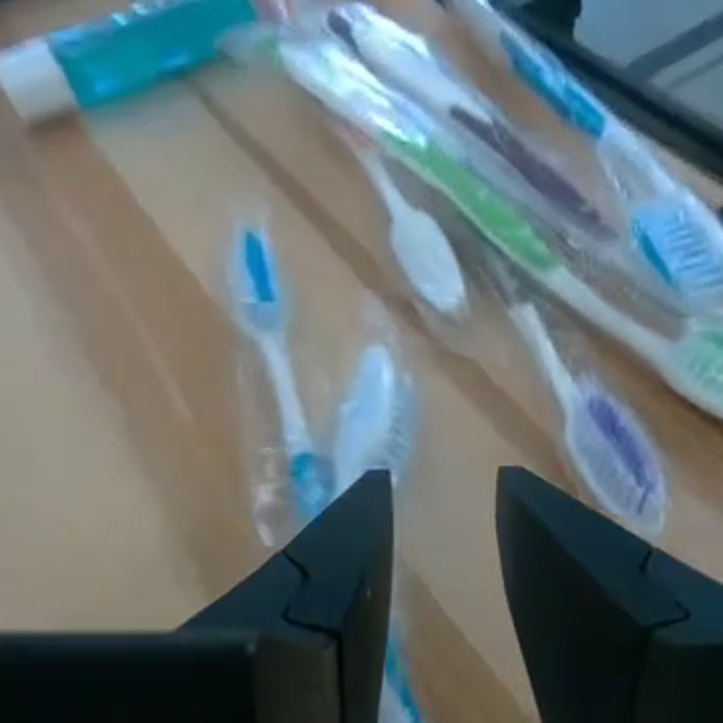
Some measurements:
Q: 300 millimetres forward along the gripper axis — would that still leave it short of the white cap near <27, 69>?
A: no
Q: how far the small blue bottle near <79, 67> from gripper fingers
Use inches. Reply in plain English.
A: The distance from the fingertips to the small blue bottle near <79, 67> is 8.0 inches.
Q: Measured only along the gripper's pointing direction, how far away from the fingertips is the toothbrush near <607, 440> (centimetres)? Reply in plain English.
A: The forward distance from the fingertips along the tool axis to the toothbrush near <607, 440> is 2.6 centimetres.
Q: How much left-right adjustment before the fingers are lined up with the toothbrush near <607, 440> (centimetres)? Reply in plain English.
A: Taken left-right from the claw, the toothbrush near <607, 440> is located 3.5 centimetres right.
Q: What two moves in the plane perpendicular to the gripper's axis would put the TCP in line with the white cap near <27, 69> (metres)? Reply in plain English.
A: In gripper coordinates, pointing the fingers straight at the white cap near <27, 69> calls for a shift of 0.132 metres left and 0.076 metres up.
